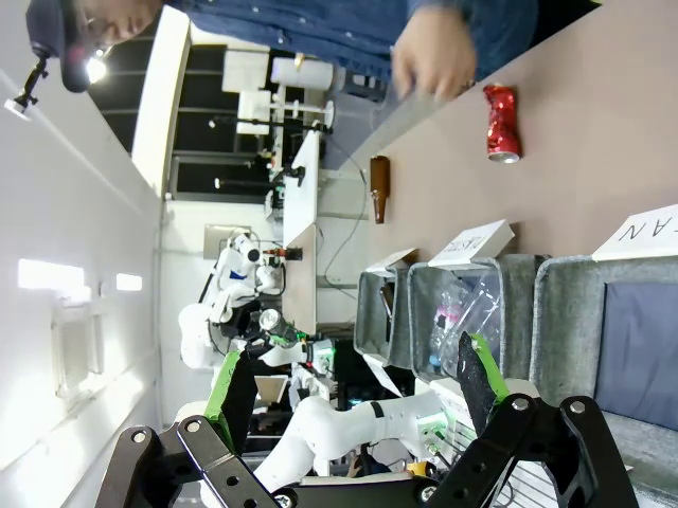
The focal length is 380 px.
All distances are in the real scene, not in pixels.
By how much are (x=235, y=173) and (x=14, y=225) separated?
4.53 m

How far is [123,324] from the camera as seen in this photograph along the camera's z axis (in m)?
3.68

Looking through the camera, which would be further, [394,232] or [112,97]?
[112,97]

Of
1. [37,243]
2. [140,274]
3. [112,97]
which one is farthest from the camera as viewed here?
[112,97]

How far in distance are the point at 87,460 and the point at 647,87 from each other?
3.40 metres

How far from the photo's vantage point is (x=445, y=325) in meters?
0.68

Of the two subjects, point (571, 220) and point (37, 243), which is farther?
point (37, 243)

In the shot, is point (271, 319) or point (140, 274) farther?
point (140, 274)

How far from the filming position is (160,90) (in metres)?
5.56

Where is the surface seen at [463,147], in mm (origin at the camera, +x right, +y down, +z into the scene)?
(247, -226, 720)

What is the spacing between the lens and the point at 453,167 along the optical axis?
2.474ft

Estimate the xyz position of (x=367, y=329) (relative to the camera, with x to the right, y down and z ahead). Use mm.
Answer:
(77, 191, 1058)

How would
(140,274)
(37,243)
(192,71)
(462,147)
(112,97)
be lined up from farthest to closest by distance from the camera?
(192,71), (112,97), (140,274), (37,243), (462,147)

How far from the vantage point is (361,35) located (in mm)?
610

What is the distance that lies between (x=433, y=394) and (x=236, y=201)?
5.42m

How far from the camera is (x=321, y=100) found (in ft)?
16.36

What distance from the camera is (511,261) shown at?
0.49 meters

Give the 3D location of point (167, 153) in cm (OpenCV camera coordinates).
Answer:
(-276.0, -172.6, 564.3)

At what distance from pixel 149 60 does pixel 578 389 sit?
7.04 meters

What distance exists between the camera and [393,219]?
104.7cm

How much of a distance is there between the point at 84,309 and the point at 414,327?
293.2 cm

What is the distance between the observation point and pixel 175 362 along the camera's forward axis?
209.75 inches

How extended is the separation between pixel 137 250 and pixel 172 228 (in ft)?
4.32
